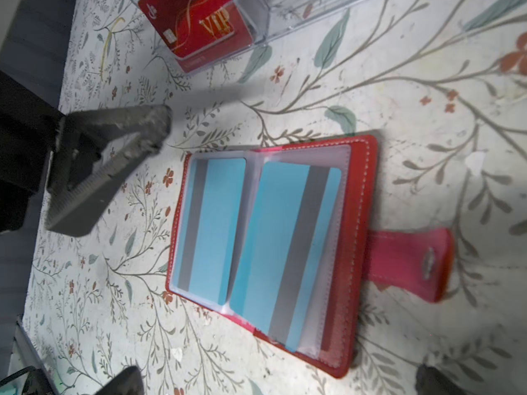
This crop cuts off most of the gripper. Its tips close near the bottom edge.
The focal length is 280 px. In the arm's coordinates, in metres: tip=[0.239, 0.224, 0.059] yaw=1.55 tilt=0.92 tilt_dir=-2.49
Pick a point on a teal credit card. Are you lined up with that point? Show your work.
Teal credit card: at (297, 190)
Going straight down, the gripper lands at: (335, 358)
Gap right in the image ≈ -0.017 m
Gap up in the image ≈ 0.076 m
Image right, in the arm's axes = (cos(yaw), sin(yaw)) = (cos(1.55), sin(1.55)) = (0.021, 1.000)
Image up, in the arm's axes = (-sin(yaw), cos(yaw)) = (-1.000, 0.021)
Move = gap right * image right + gap up * image up = -0.017 * (0.021, 1.000) + 0.076 * (-1.000, 0.021) = (-0.076, -0.015) m
Target = tip + move = (0.239, 0.224) + (-0.076, -0.015) = (0.163, 0.209) m
Length of the move = sqrt((-0.076)^2 + (-0.015)^2) = 0.077 m
Lined up (within 0.02 m)? 0.077 >= 0.02, so no
